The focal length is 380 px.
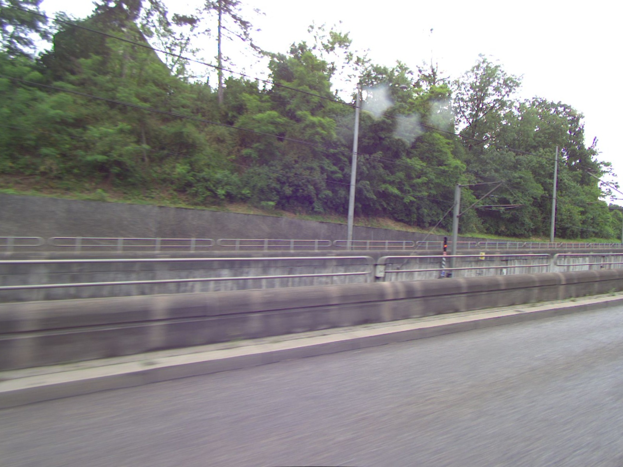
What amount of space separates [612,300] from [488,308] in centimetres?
452

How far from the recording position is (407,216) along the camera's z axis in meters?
32.8

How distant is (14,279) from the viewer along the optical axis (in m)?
11.1

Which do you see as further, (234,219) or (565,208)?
(565,208)

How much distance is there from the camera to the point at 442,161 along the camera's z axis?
111ft

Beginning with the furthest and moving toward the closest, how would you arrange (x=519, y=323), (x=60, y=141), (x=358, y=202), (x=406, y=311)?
1. (x=358, y=202)
2. (x=60, y=141)
3. (x=519, y=323)
4. (x=406, y=311)

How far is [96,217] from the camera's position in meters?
19.2

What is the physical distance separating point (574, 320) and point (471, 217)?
103 feet

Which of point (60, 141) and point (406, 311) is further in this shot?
point (60, 141)

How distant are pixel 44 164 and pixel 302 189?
48.1ft

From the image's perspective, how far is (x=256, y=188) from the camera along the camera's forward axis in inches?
992

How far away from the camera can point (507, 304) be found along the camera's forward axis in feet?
25.3

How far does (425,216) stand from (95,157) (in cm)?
2502

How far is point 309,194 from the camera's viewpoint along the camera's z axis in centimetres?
2672

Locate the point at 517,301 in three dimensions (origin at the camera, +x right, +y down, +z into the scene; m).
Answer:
(4.30, 1.37, 7.91)

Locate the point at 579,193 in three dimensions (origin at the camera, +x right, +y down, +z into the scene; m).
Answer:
(39.80, -5.75, 56.21)

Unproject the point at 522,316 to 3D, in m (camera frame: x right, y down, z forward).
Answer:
(4.00, 1.50, 7.18)

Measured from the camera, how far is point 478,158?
1914 inches

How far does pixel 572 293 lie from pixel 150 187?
68.9ft

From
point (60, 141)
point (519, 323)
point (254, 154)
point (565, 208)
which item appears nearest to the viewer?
point (519, 323)

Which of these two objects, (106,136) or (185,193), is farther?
(185,193)

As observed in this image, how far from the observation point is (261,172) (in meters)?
25.4

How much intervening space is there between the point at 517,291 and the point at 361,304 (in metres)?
4.12
